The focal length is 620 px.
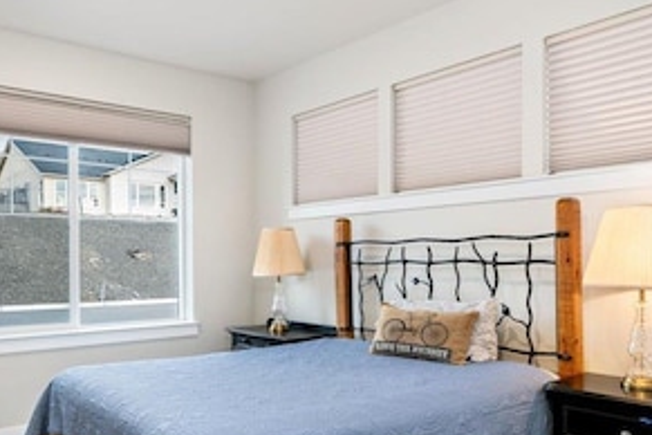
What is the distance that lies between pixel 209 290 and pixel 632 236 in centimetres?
301

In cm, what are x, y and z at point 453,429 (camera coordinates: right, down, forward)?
(47, 80, 236)

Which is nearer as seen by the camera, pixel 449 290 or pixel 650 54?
pixel 650 54

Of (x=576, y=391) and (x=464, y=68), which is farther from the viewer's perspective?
(x=464, y=68)

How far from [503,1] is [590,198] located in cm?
117

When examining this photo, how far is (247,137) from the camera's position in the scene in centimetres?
507

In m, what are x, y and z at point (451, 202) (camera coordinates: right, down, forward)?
(0.70, -0.07, 3.72)

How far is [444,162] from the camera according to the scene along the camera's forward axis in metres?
3.85

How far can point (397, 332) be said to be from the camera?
3.25 meters

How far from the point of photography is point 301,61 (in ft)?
15.5

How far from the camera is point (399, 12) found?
3894mm

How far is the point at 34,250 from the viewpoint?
3.94m

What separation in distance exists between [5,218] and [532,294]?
3217 mm

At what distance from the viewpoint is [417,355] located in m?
3.13

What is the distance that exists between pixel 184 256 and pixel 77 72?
154cm

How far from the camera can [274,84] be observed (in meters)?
4.98

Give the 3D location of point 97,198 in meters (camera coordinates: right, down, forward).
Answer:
(-1.65, -0.13, 4.27)

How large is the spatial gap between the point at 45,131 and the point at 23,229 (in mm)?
672

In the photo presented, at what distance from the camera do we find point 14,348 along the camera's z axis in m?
3.68

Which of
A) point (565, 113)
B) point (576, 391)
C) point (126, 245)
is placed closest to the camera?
point (576, 391)

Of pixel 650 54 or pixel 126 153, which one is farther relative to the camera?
pixel 126 153

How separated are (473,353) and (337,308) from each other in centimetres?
127

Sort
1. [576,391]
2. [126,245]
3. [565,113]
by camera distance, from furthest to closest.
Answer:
[126,245], [565,113], [576,391]
